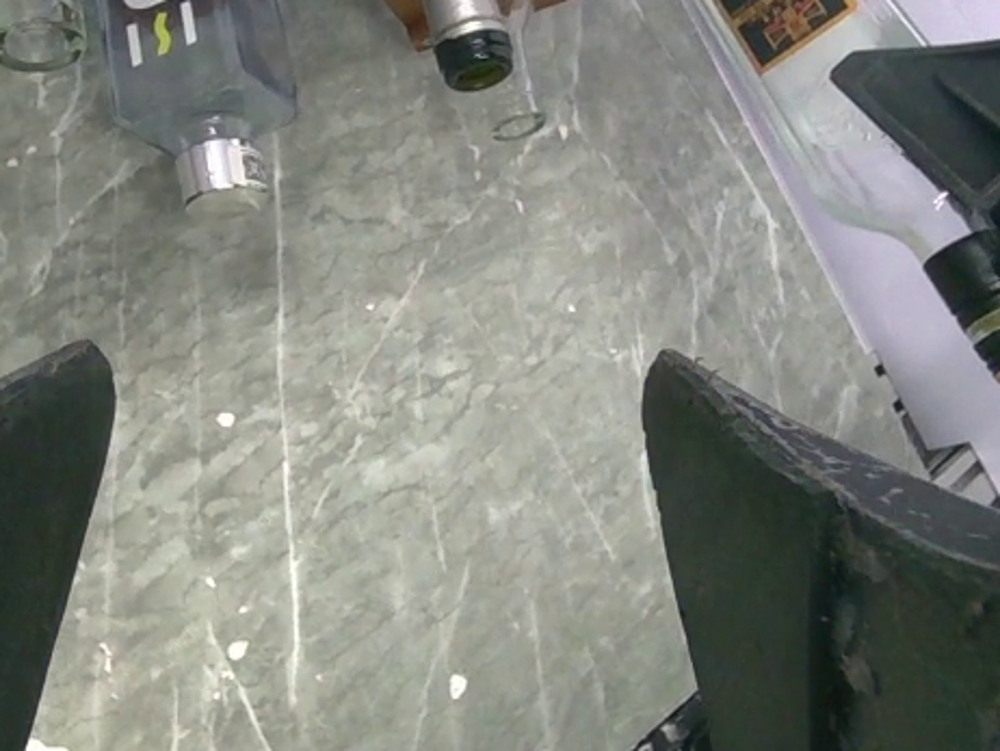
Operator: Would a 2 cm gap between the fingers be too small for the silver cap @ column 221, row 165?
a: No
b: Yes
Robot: b: Yes
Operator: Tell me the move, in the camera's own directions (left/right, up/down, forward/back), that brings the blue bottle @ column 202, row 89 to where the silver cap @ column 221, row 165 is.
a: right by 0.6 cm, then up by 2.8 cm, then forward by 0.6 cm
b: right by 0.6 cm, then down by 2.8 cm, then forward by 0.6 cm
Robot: b: right by 0.6 cm, then down by 2.8 cm, then forward by 0.6 cm
